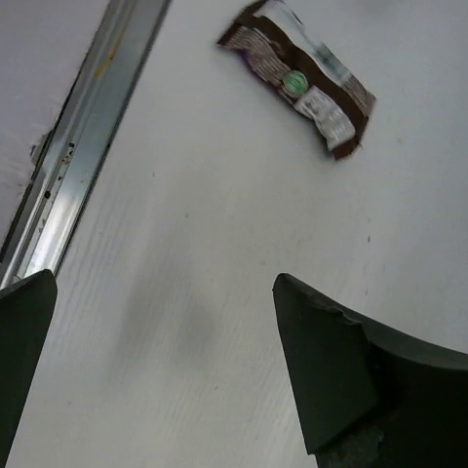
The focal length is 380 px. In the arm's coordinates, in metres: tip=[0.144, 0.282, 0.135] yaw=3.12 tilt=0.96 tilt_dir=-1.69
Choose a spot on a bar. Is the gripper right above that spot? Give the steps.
Bar: at (301, 73)
Going straight down, the gripper lands at: (146, 274)
Offset right in the image ≈ 0.108 m
Offset up in the image ≈ 0.144 m
Image right, in the arm's axes = (cos(yaw), sin(yaw)) = (cos(3.12), sin(3.12)) = (-1.000, 0.022)
Image up, in the arm's axes = (-sin(yaw), cos(yaw)) = (-0.022, -1.000)
Move = offset right · image right + offset up · image up = 0.108 · (-1.000, 0.022) + 0.144 · (-0.022, -1.000) = (-0.111, -0.142) m
Goal = tip + move = (0.144, 0.282) + (-0.111, -0.142) = (0.033, 0.140) m
Distance to move = √((-0.111)² + (-0.142)²) = 0.180 m
Lined up (within 0.02 m)? 0.180 ≥ 0.02, so no
